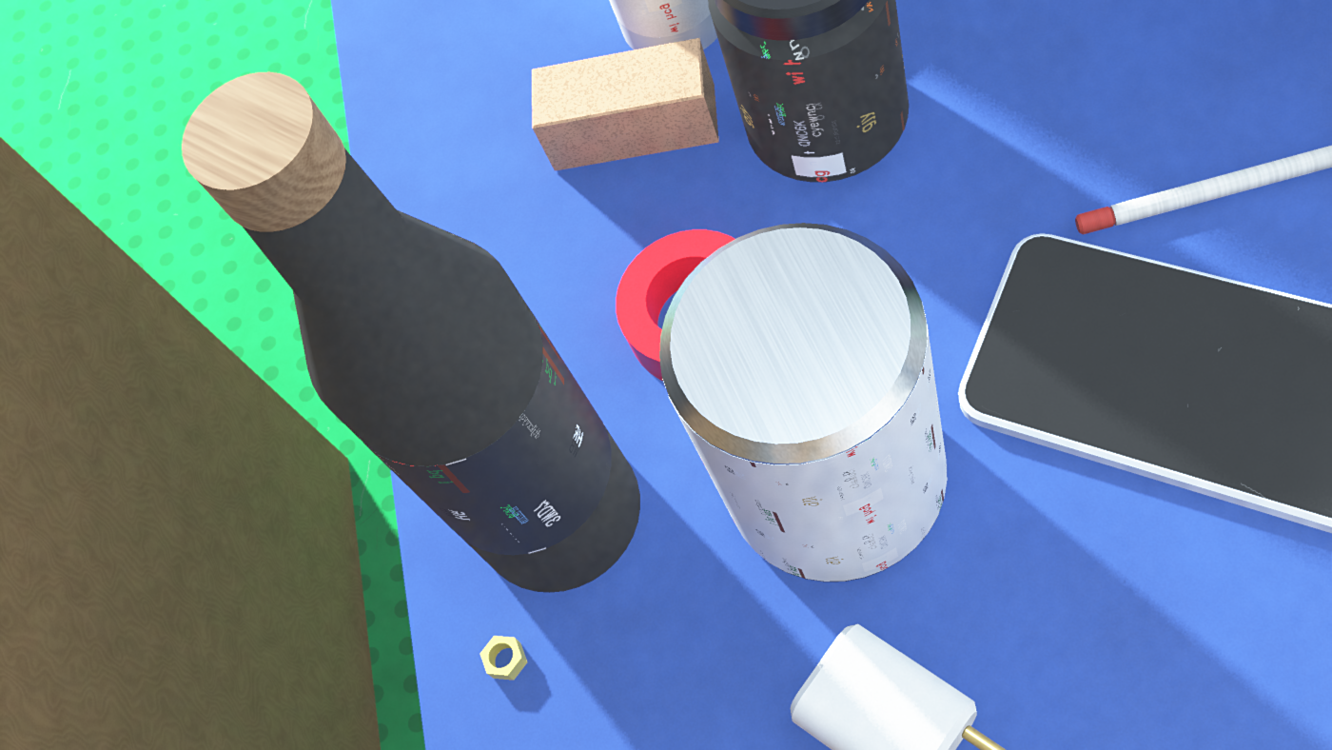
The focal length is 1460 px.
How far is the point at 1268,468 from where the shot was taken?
1.494ft

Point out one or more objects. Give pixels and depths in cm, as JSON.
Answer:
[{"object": "bottle", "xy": [420, 344], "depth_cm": 36.2}, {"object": "can", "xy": [811, 397], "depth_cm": 38.8}]

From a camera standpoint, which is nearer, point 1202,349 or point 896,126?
point 1202,349

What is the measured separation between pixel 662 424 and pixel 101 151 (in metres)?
1.130

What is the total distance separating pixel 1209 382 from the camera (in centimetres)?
47.2

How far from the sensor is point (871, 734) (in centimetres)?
43.9

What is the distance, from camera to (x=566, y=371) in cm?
43.3

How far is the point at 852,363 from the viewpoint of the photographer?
1.279 ft

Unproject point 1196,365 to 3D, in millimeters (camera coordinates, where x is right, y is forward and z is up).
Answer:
(172, 475, 3)

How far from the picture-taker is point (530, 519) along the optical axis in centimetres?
44.2

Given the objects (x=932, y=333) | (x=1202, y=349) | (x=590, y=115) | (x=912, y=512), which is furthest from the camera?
(x=590, y=115)

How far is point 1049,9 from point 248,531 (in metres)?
0.669

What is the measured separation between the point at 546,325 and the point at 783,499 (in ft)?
0.544

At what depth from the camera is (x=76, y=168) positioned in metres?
1.464

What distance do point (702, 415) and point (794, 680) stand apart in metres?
0.119

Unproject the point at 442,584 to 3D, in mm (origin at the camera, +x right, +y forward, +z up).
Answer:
(-78, 510, -73)

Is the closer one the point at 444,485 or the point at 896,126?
the point at 444,485

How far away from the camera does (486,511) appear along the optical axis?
43.0cm
